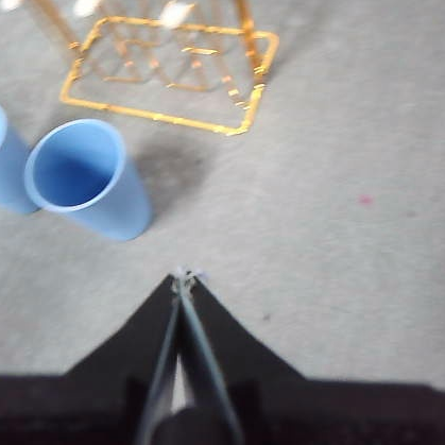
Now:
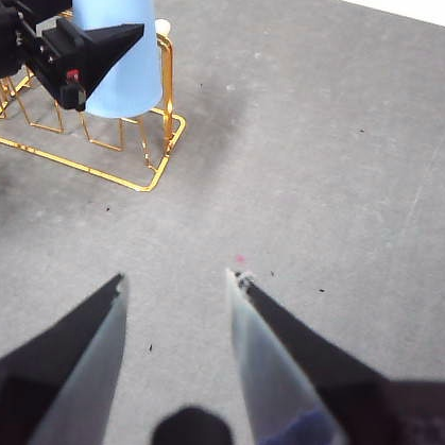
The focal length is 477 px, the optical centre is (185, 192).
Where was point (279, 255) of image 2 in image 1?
[418, 188]
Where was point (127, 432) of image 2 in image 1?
hidden
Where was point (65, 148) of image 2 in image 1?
[145, 99]
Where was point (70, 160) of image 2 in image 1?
[152, 112]
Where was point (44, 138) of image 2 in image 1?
[122, 92]
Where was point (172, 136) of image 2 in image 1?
[261, 60]
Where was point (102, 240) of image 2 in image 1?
[197, 199]
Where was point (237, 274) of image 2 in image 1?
[363, 220]
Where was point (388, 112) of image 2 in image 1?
out of view
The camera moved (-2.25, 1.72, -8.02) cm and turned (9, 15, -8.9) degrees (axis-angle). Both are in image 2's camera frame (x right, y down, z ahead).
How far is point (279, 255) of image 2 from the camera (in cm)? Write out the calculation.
Same point in image 1: (418, 188)
Lens distortion: small
Corrected for the turn = (418, 188) rotated by (-9, -15, 8.9) degrees = (273, 285)
Shift in y = 285 - 255 = 30 px
Pixels from centre = 285 - 192 = 93 px
Depth = (focal length * move down - pixels from centre * move ahead) / shift = (477 * 1.72 - 93 * (-8.02)) / 30 = (820.44 - (-745.86)) / 30 = 1566.3 / 30 = 52.2 cm
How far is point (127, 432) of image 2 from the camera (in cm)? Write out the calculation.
Same point in image 1: hidden, so can't triangulate
Depth by eye ≈ 41.1 cm
